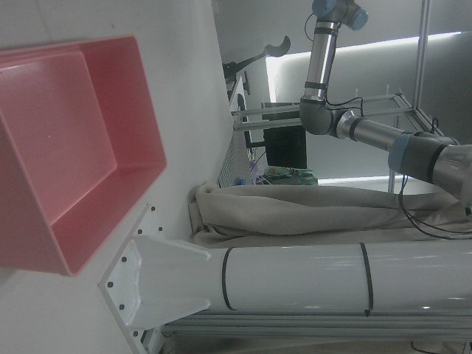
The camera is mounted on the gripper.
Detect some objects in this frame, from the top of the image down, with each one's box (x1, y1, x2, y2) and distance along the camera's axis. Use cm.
1. aluminum frame: [232, 0, 443, 193], 151.6 cm
2. pink plastic bin: [0, 37, 166, 276], 56.0 cm
3. beige fabric sheet: [163, 183, 472, 354], 100.6 cm
4. white cylindrical post: [125, 238, 472, 329], 66.8 cm
5. aluminum frame: [162, 313, 472, 342], 69.5 cm

